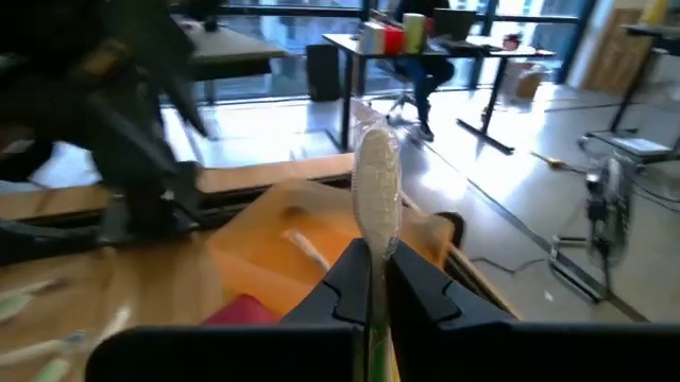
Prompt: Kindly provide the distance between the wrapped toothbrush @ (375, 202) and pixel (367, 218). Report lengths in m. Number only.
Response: 0.005

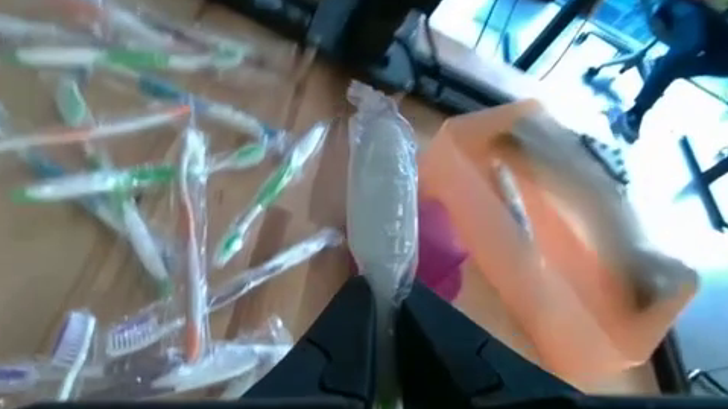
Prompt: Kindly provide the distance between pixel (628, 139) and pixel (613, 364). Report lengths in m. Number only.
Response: 2.988

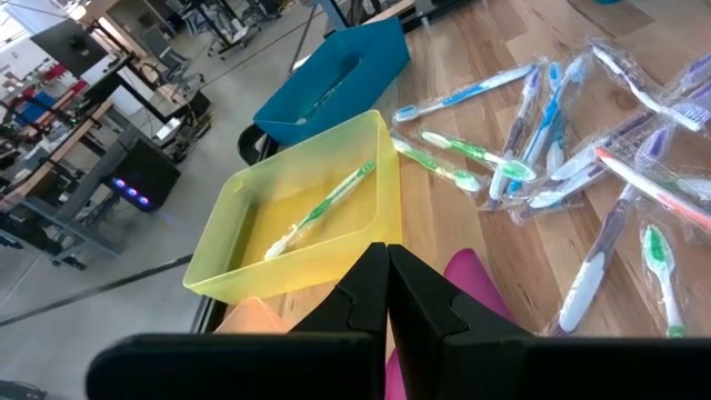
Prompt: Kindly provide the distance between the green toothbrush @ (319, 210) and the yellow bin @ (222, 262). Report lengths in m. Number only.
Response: 0.146

